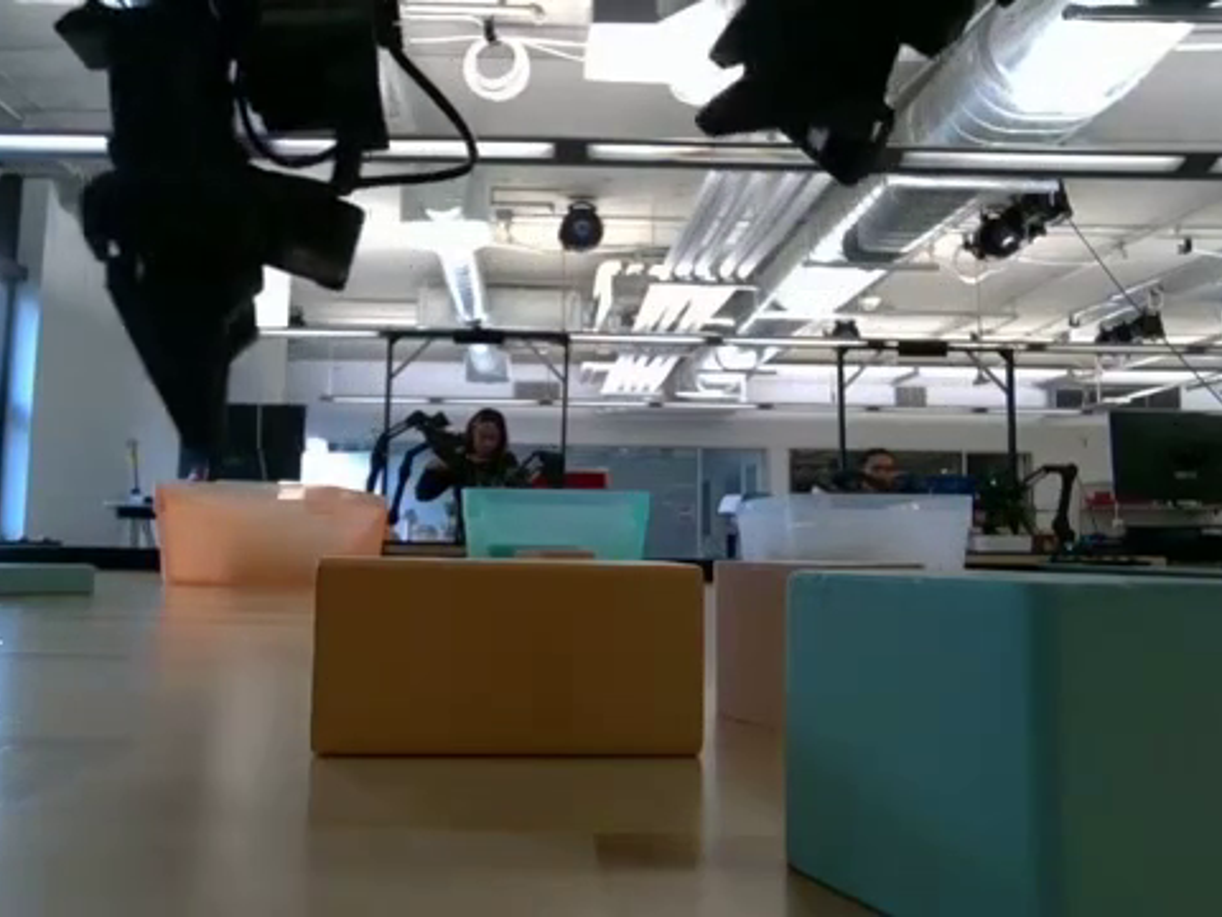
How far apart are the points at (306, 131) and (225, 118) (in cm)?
3.9
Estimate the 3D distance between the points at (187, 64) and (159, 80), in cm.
1.5
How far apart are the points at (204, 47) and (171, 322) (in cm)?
13.7
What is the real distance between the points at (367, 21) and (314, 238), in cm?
10.4
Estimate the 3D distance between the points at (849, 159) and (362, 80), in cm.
23.3
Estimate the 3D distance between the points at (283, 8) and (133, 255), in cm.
14.2
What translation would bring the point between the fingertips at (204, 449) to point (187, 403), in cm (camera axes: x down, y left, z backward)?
-2.0, -0.4, 2.9
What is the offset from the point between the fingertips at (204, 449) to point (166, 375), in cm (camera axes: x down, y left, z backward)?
-3.2, 0.3, 3.4
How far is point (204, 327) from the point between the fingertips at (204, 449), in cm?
6.2
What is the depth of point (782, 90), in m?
0.321
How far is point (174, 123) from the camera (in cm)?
37.9
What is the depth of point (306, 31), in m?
0.388
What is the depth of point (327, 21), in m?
0.391
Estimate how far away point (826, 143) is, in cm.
39.4
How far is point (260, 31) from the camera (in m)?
0.386
